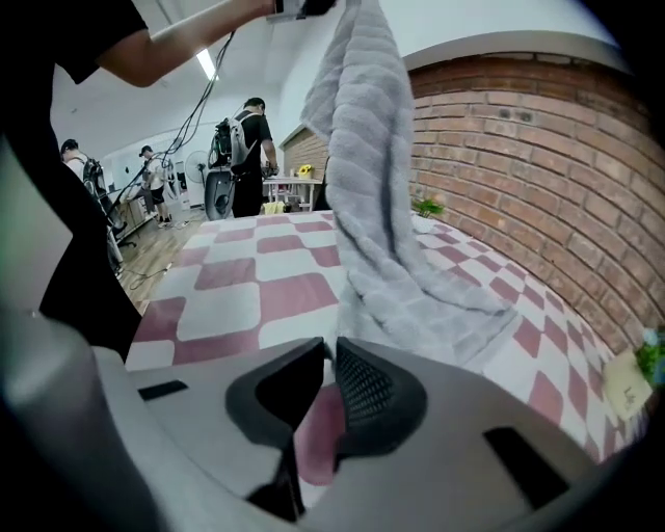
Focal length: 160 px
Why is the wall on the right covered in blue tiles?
It isn't blue tile; the wall on the right is reddish-brown brick.
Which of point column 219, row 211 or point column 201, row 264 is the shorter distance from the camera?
I'd say point column 201, row 264.
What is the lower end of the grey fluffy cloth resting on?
The checkered table covering
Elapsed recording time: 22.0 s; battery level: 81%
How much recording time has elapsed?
22.0 s
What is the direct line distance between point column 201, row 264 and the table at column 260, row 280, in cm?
Somewhere around 11.7 cm.
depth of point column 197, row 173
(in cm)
I'd say 276.1 cm.
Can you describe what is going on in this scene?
A grey, fluffy towel-like cloth is being held up over a table with a pink-and-white checkered covering, with a gripper in the foreground. A person in dark clothes stands close by on the left, and several other people, some wearing backpacks, are in the room behind. A brick wall runs along the right side, with some greenery near it.
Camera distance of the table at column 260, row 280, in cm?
19.4 cm from the camera.
